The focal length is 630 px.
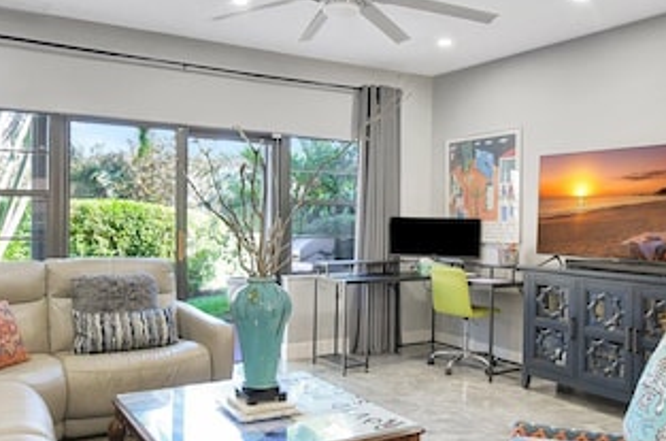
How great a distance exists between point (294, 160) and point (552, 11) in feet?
7.87

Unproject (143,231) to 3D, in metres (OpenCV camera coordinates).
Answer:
(-1.44, 0.08, 4.79)

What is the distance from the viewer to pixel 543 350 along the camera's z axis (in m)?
4.49

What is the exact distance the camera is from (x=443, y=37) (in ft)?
15.6

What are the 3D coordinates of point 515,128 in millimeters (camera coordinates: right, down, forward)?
(1524, -759, 5280)

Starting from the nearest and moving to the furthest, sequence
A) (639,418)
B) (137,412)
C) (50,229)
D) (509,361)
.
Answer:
1. (639,418)
2. (137,412)
3. (50,229)
4. (509,361)

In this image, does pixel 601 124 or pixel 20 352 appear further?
pixel 601 124

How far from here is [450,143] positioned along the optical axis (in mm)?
5958

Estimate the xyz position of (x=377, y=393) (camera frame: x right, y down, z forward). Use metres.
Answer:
(0.31, 1.21, 4.41)

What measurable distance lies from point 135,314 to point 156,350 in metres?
0.26

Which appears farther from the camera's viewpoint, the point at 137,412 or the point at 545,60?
the point at 545,60

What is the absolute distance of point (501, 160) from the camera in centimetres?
542

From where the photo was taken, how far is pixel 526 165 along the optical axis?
5.20 m

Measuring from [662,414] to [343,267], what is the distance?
3.99 meters

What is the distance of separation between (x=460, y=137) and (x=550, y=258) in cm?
149

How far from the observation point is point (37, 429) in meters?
2.36

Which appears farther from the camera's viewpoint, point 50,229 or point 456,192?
point 456,192

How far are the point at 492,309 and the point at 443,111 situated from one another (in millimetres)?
2082

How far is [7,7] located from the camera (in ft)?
13.8

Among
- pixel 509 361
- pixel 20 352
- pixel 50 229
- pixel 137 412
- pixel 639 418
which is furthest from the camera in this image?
pixel 509 361

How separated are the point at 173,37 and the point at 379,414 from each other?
3.46m

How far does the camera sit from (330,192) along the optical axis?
578 cm

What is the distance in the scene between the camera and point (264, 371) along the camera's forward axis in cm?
263
